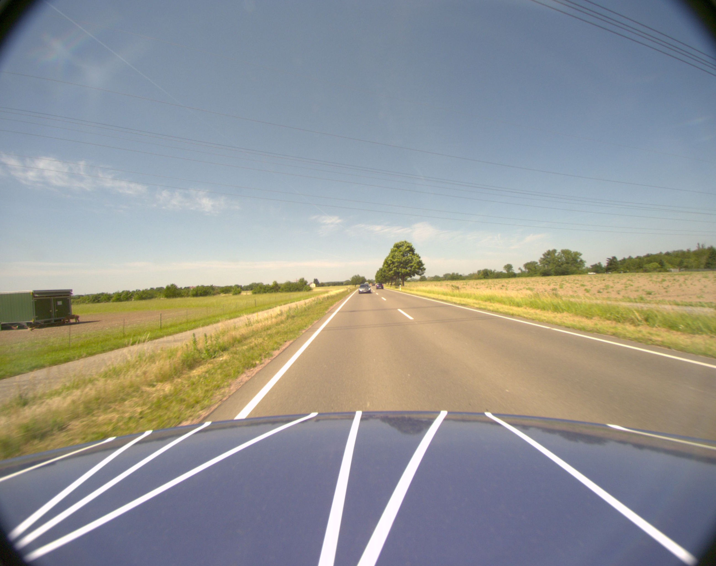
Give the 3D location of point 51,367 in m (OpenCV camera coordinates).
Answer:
(-10.91, 2.89, 8.92)

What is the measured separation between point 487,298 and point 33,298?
3776 centimetres

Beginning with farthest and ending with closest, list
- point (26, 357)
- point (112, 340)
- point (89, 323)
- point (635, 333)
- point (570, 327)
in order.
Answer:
point (89, 323), point (112, 340), point (26, 357), point (570, 327), point (635, 333)

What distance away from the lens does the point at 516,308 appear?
1307 centimetres

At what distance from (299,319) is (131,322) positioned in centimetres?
2207

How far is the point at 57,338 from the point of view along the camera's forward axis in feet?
52.9

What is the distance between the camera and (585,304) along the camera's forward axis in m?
11.0

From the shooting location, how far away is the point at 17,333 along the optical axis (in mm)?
20548

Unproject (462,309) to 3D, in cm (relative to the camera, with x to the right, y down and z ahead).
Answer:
(569, 133, 1387)

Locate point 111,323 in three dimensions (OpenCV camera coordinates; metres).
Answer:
(-24.59, 3.68, 24.90)

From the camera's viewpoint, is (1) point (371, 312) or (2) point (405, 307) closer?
(1) point (371, 312)

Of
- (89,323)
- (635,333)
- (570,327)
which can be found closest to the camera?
(635,333)

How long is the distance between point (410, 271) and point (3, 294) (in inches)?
2391

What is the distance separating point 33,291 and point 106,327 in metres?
9.00

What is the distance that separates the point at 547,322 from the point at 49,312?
38355 millimetres

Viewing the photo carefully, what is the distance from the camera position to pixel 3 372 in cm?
838

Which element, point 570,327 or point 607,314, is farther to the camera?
point 607,314

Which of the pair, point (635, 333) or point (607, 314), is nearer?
point (635, 333)

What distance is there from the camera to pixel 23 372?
8438 millimetres

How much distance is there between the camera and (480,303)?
630 inches

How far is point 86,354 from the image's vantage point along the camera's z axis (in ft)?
35.1

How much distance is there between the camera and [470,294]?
2062 centimetres

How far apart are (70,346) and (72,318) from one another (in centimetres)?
1758
